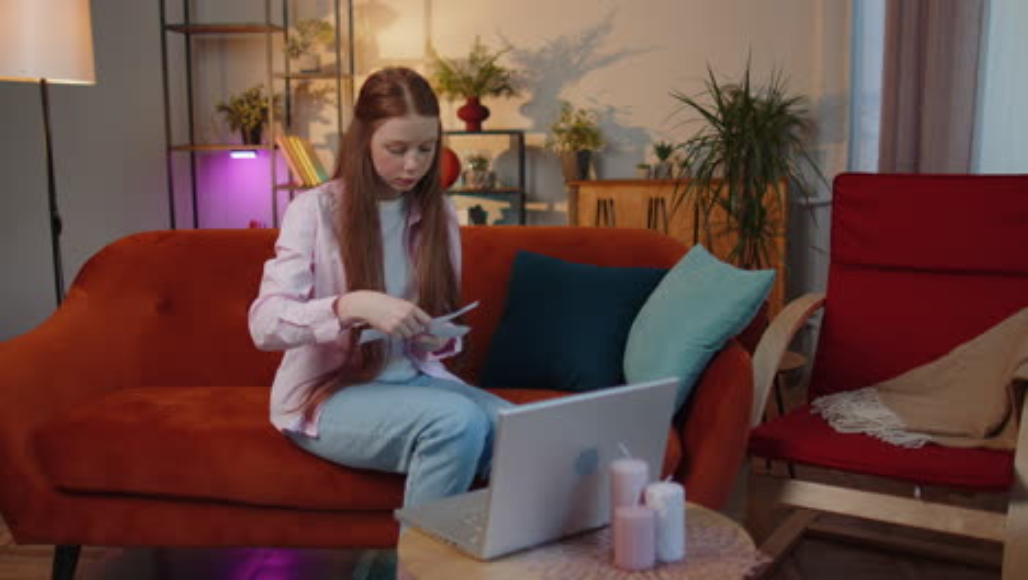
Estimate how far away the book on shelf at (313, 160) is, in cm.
502.3
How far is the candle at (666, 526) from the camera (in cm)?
128.4
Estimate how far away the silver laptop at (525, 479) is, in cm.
130.3
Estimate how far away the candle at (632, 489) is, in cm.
129.7
